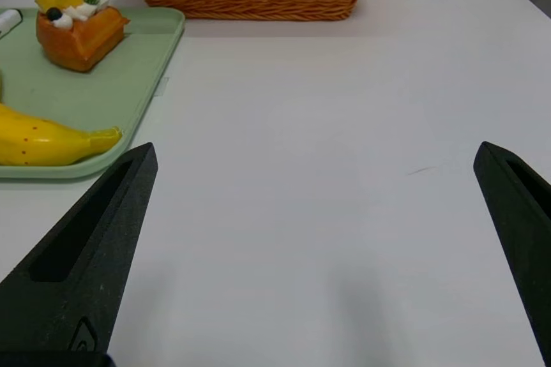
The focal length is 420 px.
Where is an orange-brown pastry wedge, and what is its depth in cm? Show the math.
Location: (78, 45)
Edge pixels: (41, 44), (123, 36)
Size in pixels = √((123 - 41)² + (44 - 36)²) = 82 px
Real size ≈ 7.3 cm
Depth = focal length × real size / size in pixels = 420 × 7.3 / 82 = 37.4 cm
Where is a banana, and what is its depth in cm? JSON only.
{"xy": [4, 136], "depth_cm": 25.0}
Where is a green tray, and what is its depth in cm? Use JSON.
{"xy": [98, 99], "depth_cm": 33.6}
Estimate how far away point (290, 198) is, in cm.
25.6
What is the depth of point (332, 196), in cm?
25.6
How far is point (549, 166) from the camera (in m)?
0.275
